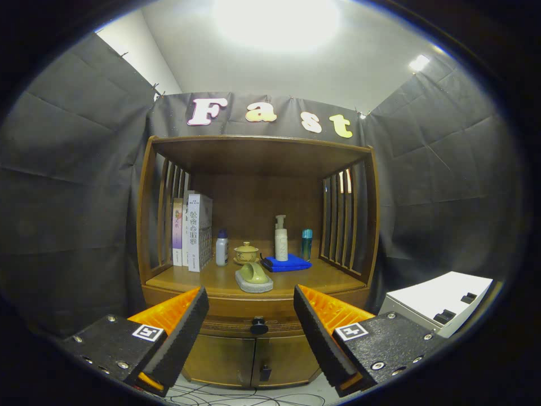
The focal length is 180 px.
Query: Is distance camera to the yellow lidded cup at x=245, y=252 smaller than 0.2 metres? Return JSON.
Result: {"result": false}
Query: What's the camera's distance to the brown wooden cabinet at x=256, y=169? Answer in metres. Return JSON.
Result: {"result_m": 0.625}
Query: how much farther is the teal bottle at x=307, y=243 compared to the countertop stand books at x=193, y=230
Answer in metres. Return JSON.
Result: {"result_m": 0.161}
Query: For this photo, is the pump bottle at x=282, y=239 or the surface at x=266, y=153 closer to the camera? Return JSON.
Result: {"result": "surface at x=266, y=153"}
